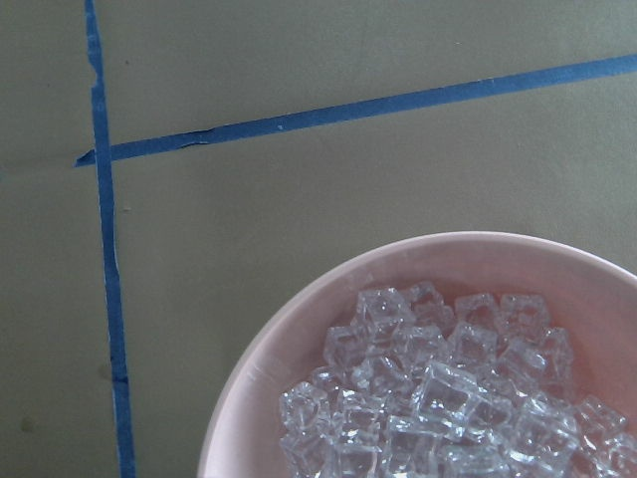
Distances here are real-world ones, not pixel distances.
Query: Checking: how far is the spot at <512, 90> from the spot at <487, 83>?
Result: 1.5 centimeters
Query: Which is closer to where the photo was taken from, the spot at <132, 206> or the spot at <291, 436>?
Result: the spot at <291, 436>
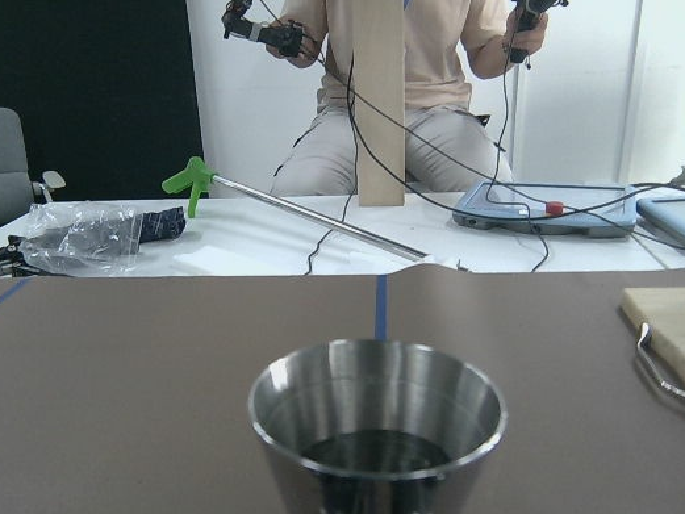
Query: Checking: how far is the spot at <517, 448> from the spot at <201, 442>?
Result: 20.3 centimeters
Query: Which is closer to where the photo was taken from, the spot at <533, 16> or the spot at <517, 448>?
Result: the spot at <517, 448>
